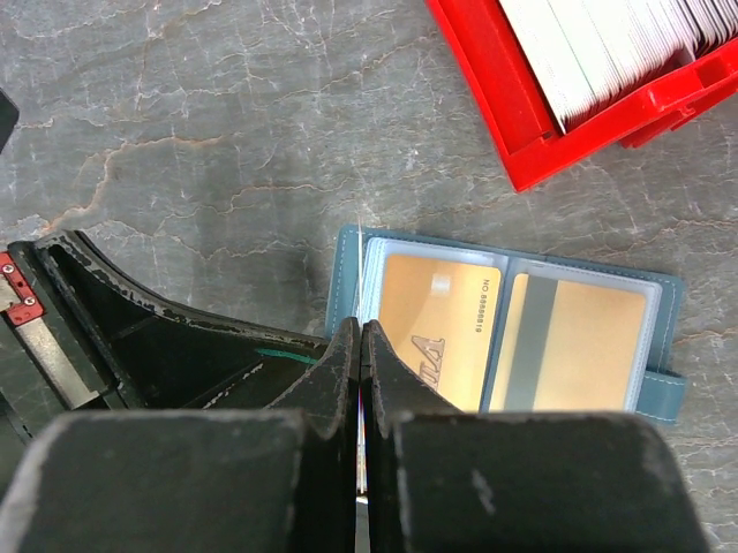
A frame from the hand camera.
(1) Is the surface at <735, 137> more distant from the camera than 13 cm? (yes/no)
Solution: yes
(2) Depth reading at the surface at <715, 507> (cm)? Tell me briefly.
Solution: About 20.3 cm from the camera.
(3) What distance separates the teal card holder at <346, 267> from the surface at <127, 371> (cm)? Tell me briefly.
Solution: Estimated: 11.4 cm.
(4) Distance of the teal card holder at <346, 267> from the lens (cm)? Tell me briefly.
Solution: That's 23.2 cm.
